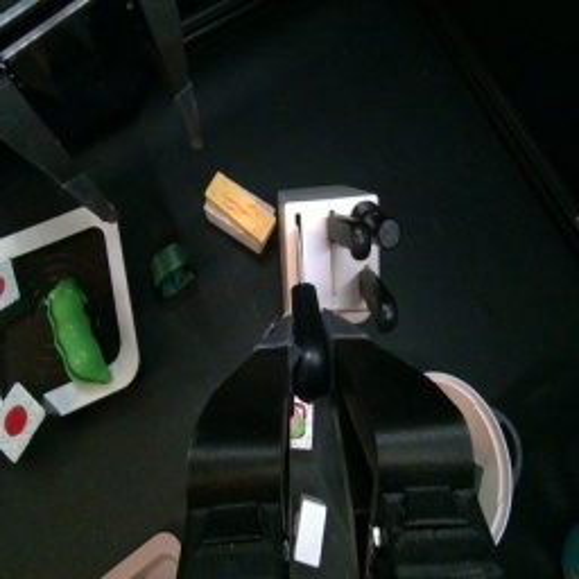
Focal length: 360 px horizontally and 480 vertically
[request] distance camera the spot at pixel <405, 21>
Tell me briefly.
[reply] I'd say 489 mm.
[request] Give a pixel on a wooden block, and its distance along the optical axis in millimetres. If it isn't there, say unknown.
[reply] <243, 211>, 369 mm
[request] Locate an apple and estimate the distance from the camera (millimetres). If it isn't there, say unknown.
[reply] unknown
